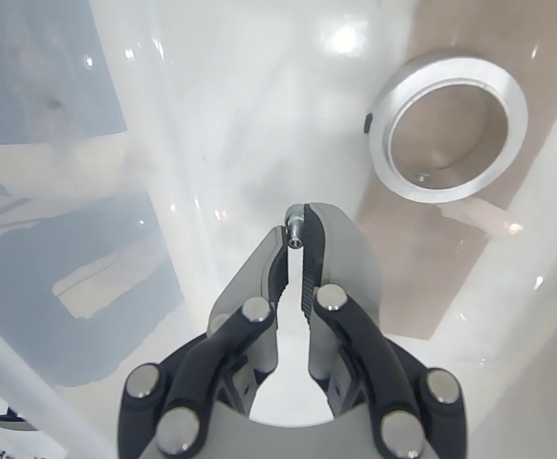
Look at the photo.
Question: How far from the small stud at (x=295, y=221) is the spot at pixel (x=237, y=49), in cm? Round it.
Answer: approx. 7 cm

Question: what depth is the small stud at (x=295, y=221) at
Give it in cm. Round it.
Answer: approx. 13 cm

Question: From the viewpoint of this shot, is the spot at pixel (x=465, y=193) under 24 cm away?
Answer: yep

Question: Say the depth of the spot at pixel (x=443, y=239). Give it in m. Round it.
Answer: approx. 0.14 m

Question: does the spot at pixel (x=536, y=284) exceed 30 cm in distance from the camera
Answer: nope

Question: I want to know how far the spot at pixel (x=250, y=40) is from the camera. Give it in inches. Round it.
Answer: approx. 4 in

